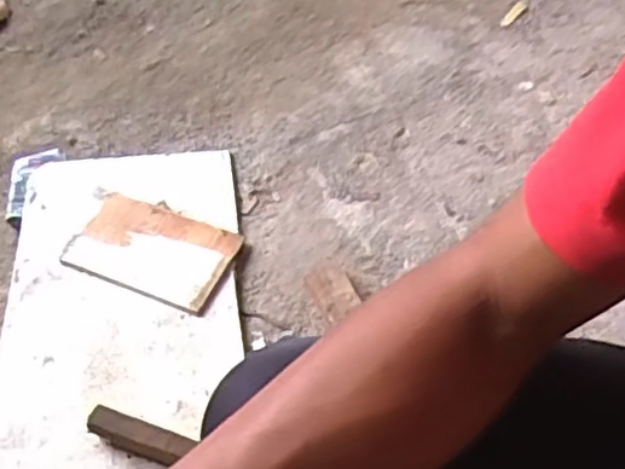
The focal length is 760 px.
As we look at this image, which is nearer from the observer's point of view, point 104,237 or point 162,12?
point 104,237

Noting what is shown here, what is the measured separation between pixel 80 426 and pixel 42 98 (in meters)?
0.521

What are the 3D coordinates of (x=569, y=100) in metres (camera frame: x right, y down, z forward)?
(0.339, -0.176, 1.018)

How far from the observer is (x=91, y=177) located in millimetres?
963

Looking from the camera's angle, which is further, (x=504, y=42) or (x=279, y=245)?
(x=504, y=42)

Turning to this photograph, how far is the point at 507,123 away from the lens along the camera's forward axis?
3.299 feet

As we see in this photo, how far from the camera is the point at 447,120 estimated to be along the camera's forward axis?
1014 mm

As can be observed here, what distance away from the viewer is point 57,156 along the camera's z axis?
99.4 centimetres

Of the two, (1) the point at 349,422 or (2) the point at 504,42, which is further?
(2) the point at 504,42

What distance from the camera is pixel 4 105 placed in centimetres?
105.5

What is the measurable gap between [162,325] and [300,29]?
0.537m

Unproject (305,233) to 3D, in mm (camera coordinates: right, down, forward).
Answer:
(-9, -1, 906)

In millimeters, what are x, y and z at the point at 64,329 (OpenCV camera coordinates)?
(-271, 104, 817)

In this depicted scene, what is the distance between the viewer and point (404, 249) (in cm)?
88.8

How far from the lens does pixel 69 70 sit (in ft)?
3.602

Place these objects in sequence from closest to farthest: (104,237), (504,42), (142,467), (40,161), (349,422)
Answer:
1. (349,422)
2. (142,467)
3. (104,237)
4. (40,161)
5. (504,42)

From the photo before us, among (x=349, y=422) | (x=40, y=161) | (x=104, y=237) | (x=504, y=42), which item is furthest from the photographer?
(x=504, y=42)

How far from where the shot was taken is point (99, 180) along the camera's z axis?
0.960m

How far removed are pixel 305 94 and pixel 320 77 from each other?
0.043 metres

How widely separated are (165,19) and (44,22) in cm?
19.6

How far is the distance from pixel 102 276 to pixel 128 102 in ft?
1.023

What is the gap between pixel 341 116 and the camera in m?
1.027

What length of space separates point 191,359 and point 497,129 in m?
0.500
